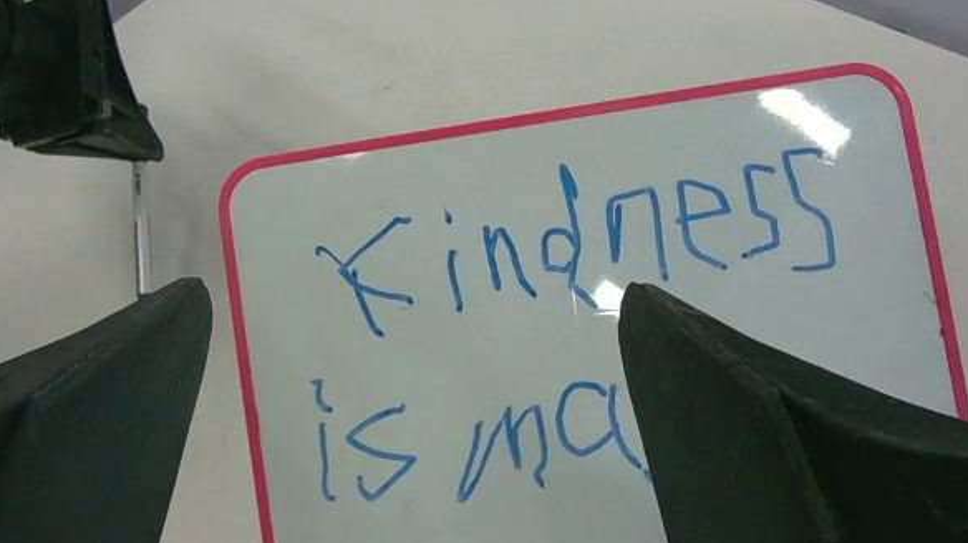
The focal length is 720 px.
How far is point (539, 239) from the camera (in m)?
0.359
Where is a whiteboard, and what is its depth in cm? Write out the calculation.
Pixel: (440, 250)
Edges: (247, 411), (947, 303)
Size in pixels = sqrt((947 - 247)^2 + (411 - 303)^2) = 708 px
Actual size: about 34.8 cm
Depth = focal length * actual size / size in pixels = 720 * 34.8 / 708 = 35.4 cm
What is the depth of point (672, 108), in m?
0.358
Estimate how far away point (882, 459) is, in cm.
6.3
